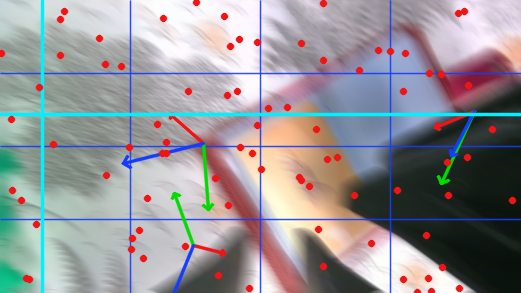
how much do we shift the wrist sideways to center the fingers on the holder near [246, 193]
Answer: 0.7 inches to the left.
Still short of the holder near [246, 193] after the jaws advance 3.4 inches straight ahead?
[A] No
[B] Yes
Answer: A
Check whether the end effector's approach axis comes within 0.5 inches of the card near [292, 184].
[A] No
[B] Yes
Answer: A
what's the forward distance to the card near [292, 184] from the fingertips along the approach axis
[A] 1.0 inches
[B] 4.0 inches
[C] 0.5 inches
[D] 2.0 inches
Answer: D
